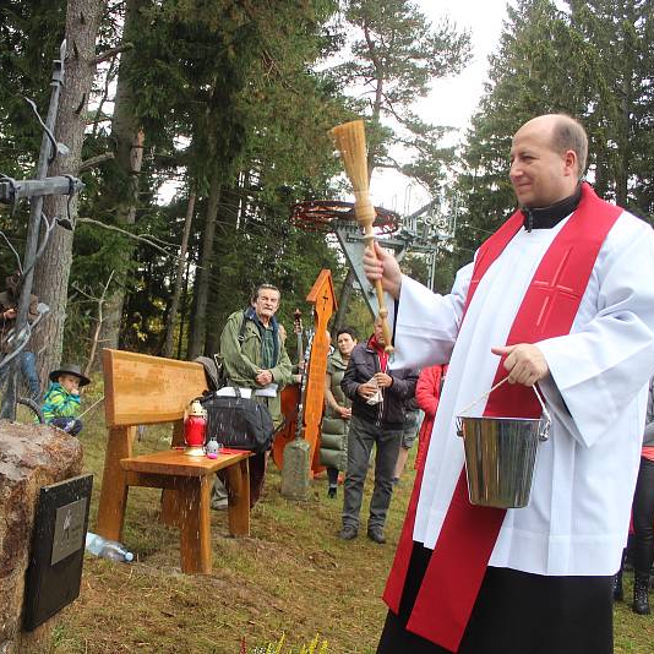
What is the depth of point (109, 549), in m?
4.781
